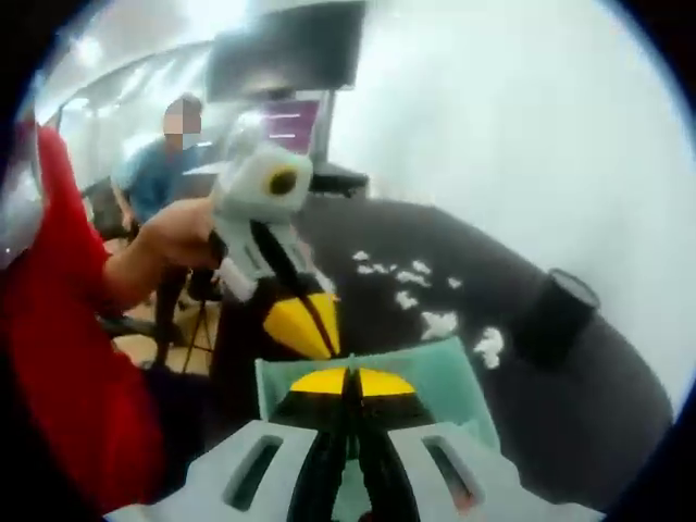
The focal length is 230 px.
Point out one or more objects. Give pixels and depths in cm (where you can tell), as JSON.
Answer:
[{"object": "dark flat screen", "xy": [285, 49]}, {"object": "purple-lit panel", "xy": [285, 120], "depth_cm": 75.7}]

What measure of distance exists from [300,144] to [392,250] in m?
0.60

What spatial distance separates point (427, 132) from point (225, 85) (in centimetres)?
93.9

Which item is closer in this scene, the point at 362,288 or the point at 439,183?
the point at 362,288

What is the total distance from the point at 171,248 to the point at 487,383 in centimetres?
33.5

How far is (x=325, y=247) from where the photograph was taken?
15.95 inches

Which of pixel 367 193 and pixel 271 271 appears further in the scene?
pixel 367 193

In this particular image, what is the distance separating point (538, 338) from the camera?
0.22 m

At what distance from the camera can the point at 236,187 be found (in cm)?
15.2

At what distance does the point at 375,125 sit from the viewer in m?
1.28

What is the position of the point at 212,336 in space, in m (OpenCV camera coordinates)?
(-0.135, 0.074, 0.190)

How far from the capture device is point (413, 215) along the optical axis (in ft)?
2.28

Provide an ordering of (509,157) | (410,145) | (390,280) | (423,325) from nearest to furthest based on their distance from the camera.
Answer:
(423,325)
(390,280)
(509,157)
(410,145)

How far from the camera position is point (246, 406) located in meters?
0.14

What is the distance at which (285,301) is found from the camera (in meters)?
0.14

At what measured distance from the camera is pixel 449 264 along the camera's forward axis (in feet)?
1.31

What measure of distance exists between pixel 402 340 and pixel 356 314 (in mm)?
60

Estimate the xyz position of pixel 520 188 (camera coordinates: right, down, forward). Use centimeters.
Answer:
(49.5, -21.3, 50.5)
